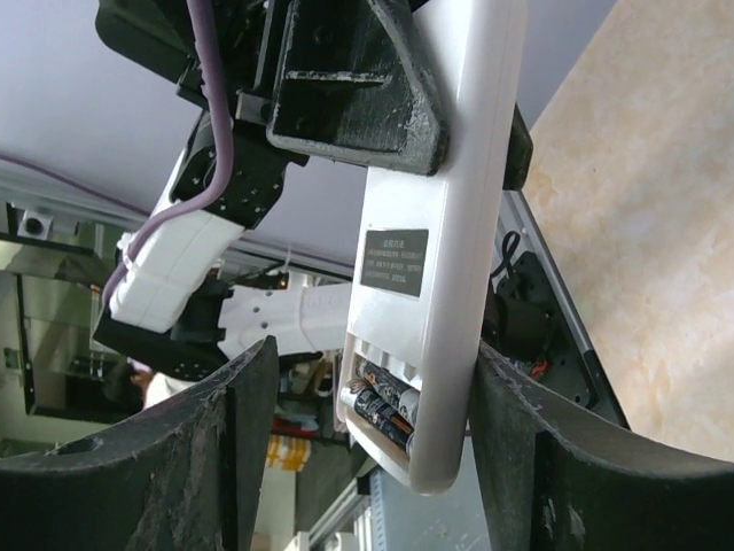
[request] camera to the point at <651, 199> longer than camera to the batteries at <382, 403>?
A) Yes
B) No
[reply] A) Yes
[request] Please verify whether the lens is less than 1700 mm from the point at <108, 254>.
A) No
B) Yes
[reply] B) Yes
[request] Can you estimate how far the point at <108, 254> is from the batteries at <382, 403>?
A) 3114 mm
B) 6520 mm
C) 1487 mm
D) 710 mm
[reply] D) 710 mm
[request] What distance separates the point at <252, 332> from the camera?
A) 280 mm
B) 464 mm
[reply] B) 464 mm
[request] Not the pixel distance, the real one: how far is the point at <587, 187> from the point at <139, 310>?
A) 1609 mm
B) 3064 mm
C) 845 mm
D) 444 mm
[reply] D) 444 mm
